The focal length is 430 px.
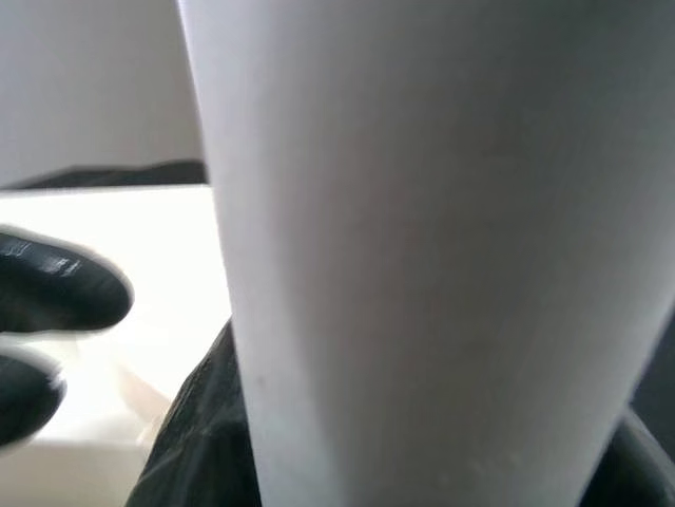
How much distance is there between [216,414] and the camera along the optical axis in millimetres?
64

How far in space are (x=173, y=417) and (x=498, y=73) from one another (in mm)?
65

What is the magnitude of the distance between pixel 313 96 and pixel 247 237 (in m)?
0.021

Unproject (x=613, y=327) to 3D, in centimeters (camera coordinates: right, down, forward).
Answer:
(3.6, 1.0, 5.4)

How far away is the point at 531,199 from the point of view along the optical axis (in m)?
0.046

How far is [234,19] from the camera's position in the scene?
0.157 feet

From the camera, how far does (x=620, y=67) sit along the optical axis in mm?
42

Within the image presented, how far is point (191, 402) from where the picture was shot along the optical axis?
0.066m

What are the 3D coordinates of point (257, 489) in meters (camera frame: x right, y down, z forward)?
(-0.012, 0.038, 0.065)

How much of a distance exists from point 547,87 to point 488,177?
0.41 inches

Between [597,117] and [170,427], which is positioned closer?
[597,117]

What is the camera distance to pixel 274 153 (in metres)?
0.051

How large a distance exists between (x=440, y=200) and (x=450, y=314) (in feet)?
0.048

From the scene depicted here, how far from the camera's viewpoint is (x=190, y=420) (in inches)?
2.49

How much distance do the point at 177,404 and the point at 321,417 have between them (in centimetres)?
2.5

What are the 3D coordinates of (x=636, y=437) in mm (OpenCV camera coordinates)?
(47, 30, 65)

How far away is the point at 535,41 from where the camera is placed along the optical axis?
41mm

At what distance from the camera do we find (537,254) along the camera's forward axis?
0.161ft

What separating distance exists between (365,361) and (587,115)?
39 millimetres
